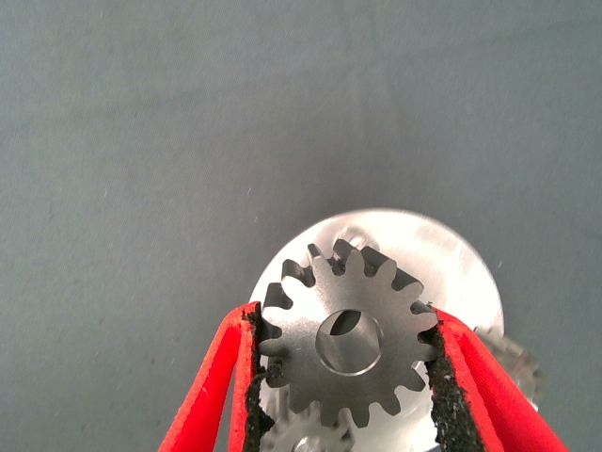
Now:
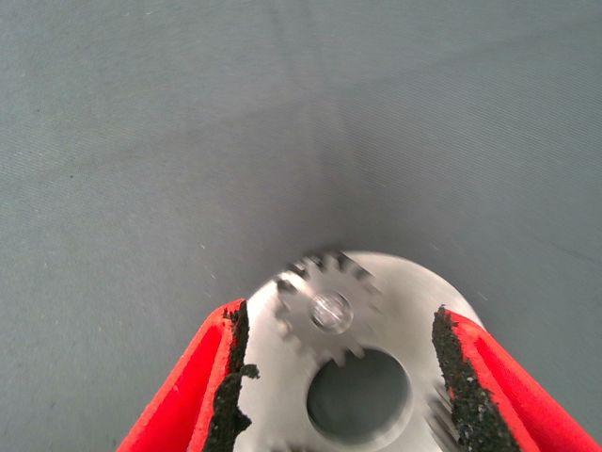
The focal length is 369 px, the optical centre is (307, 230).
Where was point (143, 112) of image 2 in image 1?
[206, 60]
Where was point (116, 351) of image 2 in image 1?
[161, 278]
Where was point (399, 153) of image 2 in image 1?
[436, 123]
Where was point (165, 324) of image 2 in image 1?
[207, 258]
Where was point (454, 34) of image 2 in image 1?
[502, 13]
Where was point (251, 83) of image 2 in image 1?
[307, 42]
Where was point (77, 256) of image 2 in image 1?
[135, 188]
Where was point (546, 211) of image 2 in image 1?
[567, 191]
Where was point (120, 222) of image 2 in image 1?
[176, 160]
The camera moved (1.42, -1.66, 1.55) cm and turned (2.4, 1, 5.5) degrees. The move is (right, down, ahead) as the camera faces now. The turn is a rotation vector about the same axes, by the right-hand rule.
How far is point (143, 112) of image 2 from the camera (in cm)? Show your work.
Same point in image 1: (206, 60)
Lens distortion: small
Corrected for the turn = (206, 60) rotated by (-2.4, -1, -5.5) degrees = (186, 88)
Parallax in x = 186 - 143 = 43 px
Pixels from centre = 186 - 307 = -121 px
Depth = (focal length × move right - pixels from centre × move ahead) / parallax = (369 × 1.42 - (-121) × 1.55) / 43 = (523.98 - (-187.55)) / 43 = 711.53 / 43 = 16.5 cm
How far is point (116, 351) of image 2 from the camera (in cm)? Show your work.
Same point in image 1: (161, 278)
Lens distortion: small
Corrected for the turn = (161, 278) rotated by (-2.4, -1, -5.5) degrees = (159, 309)
Parallax in x = 159 - 116 = 43 px
Pixels from centre = 159 - 307 = -148 px
Depth = (focal length × move right - pixels from centre × move ahead) / parallax = (369 × 1.42 - (-148) × 1.55) / 43 = (523.98 - (-229.4)) / 43 = 753.38 / 43 = 17.5 cm
